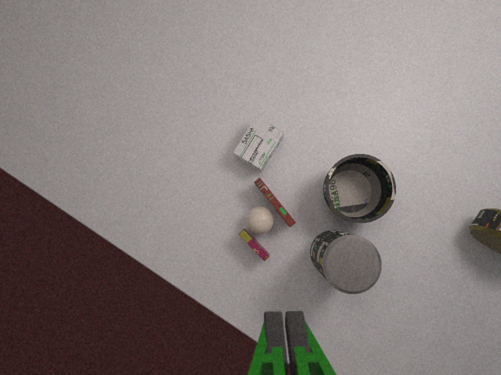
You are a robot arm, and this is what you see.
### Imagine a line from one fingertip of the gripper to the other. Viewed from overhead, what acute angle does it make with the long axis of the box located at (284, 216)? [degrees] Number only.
53

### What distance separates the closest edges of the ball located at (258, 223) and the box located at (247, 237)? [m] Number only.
0.005

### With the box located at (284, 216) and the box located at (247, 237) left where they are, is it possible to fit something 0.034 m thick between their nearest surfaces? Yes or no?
yes

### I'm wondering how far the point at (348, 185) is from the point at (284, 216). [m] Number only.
0.112

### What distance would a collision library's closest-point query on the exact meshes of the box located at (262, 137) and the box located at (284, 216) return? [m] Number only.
0.011

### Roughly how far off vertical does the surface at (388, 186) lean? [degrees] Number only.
4

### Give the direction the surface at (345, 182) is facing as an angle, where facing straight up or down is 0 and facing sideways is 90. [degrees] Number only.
0

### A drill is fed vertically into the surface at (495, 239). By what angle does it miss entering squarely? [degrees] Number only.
89

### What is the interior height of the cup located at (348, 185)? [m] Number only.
0.060

